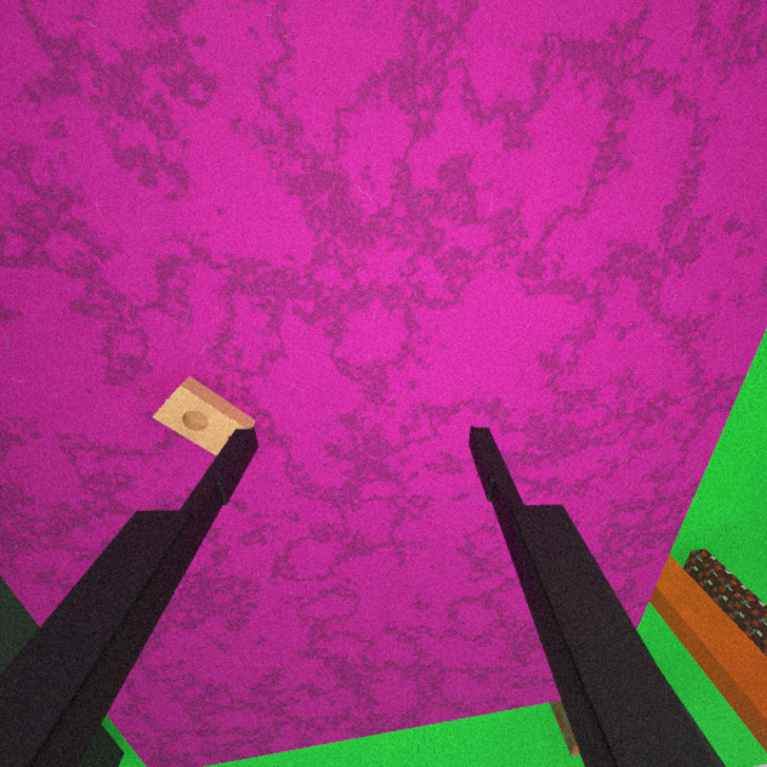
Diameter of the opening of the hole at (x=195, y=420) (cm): 2.0
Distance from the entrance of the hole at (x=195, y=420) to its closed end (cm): 0.8
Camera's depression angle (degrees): 64
